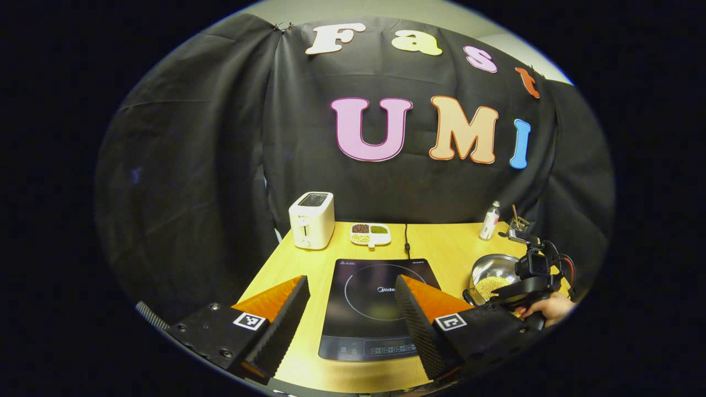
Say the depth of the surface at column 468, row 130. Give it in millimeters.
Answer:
It's roughly 536 mm from the lens.
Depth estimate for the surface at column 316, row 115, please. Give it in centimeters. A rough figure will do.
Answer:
Roughly 62 cm.
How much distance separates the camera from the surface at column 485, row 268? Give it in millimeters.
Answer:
372 mm.
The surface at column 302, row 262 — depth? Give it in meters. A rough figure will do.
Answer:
I'd estimate 0.50 m.
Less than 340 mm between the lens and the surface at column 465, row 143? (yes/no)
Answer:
no
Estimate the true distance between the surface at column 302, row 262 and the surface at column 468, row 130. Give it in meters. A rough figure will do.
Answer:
Around 0.82 m, point to point.
